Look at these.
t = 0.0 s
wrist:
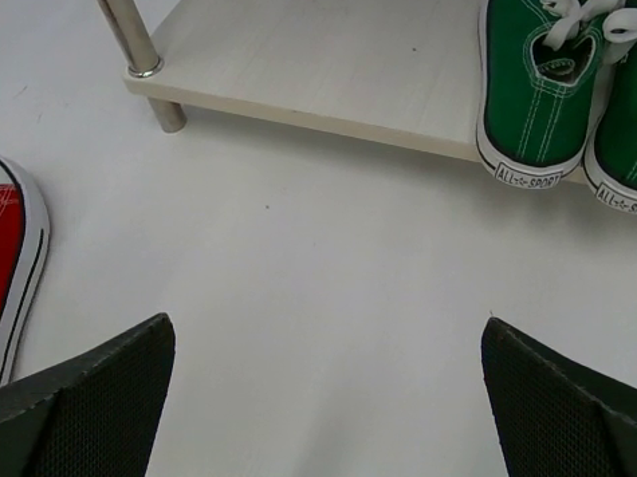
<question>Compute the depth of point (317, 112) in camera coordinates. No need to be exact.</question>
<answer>The camera is 40 centimeters from point (317, 112).</answer>
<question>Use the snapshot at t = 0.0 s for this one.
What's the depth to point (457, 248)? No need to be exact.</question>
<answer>About 39 centimeters.</answer>
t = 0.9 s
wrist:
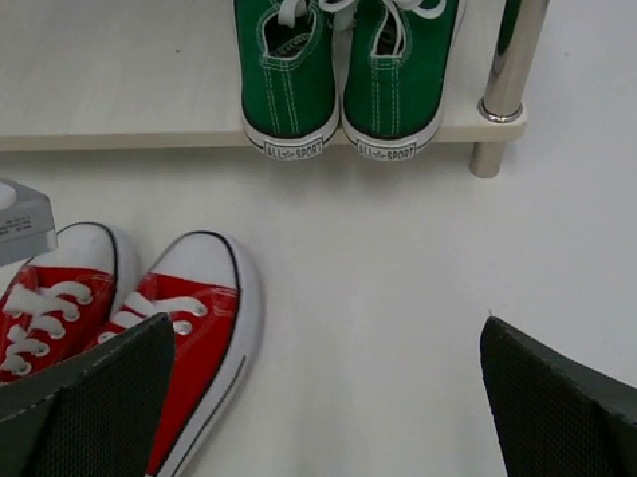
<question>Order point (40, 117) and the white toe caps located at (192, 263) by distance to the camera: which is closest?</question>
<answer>The white toe caps located at (192, 263), by the look of it.</answer>
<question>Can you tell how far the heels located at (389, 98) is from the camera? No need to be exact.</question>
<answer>About 31 centimeters.</answer>
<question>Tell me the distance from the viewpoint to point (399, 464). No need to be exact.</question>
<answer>I'd say 31 centimeters.</answer>
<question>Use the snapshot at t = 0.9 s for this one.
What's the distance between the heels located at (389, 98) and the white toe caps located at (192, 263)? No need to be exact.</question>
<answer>Estimated: 17 centimeters.</answer>
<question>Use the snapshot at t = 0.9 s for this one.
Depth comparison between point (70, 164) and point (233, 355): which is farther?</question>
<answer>I'd go with point (70, 164).</answer>
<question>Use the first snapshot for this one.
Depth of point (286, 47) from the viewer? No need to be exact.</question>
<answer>44 centimeters or so.</answer>
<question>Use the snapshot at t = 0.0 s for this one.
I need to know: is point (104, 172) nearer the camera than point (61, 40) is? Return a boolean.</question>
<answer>true</answer>
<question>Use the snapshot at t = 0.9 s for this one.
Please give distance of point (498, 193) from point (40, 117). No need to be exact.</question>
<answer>Roughly 36 centimeters.</answer>
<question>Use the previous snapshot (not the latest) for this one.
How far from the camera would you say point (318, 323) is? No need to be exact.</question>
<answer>Maybe 37 centimeters.</answer>
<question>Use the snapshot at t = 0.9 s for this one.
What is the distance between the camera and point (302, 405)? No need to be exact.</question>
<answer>33 centimeters, roughly.</answer>
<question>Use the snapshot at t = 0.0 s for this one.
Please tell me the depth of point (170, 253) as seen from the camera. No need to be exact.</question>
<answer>42 centimeters.</answer>
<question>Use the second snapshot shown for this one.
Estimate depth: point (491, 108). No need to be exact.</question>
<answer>Depth: 36 centimeters.</answer>
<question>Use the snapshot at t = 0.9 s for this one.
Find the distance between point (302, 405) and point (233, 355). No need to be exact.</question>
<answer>Around 5 centimeters, point to point.</answer>
